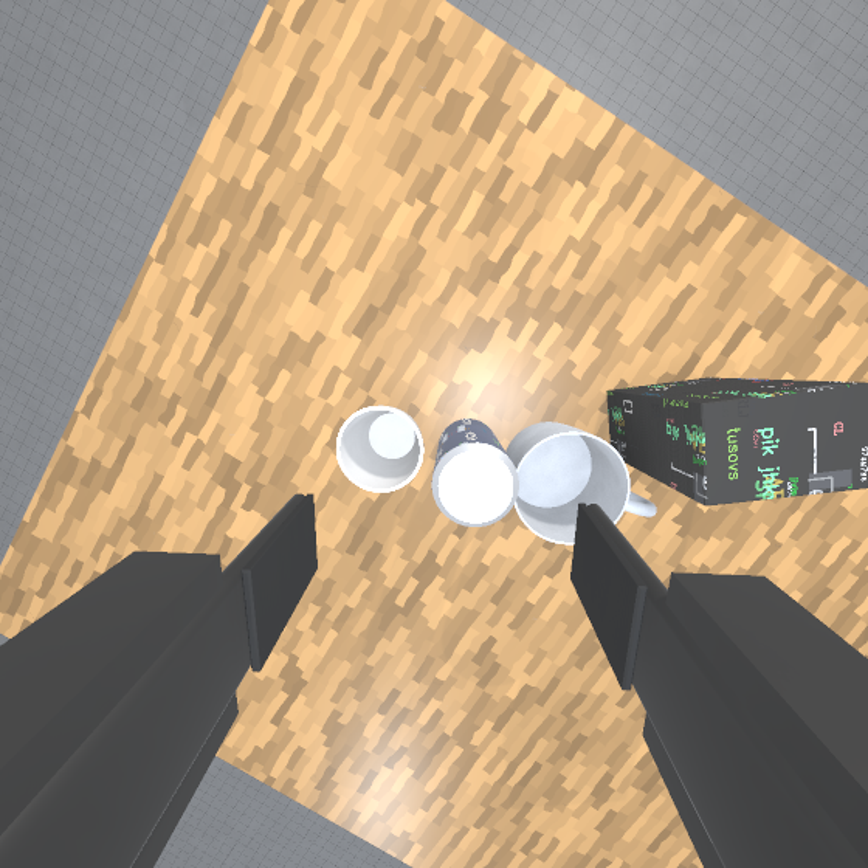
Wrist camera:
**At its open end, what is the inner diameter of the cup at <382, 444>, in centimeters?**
6.1 cm

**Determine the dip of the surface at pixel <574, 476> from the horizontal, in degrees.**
0°

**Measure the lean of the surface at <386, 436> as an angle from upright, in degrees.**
90°

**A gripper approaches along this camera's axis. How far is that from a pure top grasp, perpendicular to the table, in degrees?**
9°

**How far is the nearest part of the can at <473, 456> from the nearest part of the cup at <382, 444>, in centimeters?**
1.0 cm

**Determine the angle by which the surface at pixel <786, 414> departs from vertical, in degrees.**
90°

